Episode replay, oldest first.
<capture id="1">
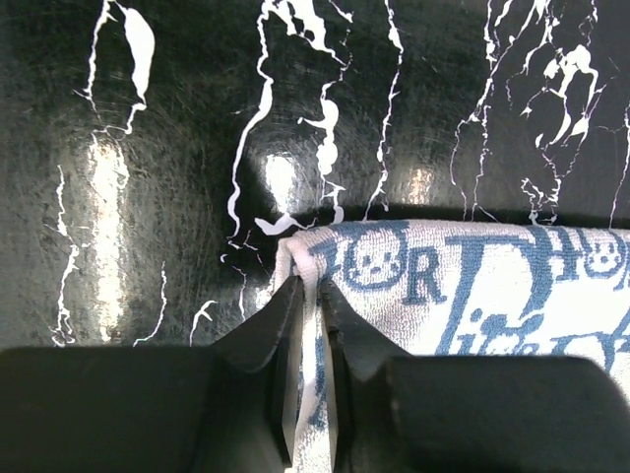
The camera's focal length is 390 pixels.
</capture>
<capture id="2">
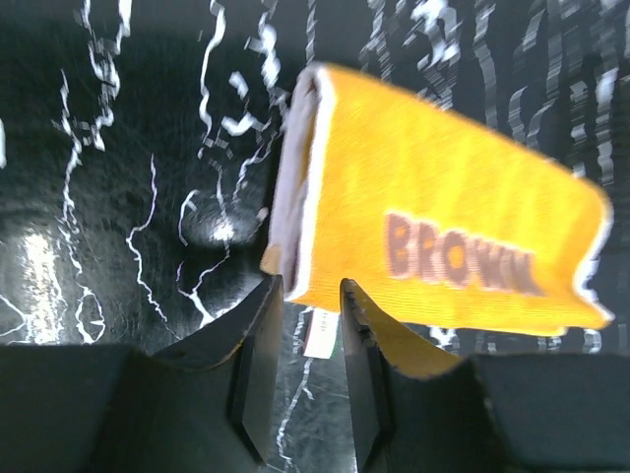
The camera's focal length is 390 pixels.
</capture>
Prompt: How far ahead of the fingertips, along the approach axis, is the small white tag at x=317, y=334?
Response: 2.4 centimeters

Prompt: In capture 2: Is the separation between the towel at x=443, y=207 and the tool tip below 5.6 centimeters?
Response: No

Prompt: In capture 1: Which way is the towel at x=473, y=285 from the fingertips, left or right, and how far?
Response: Right by 6.7 centimeters

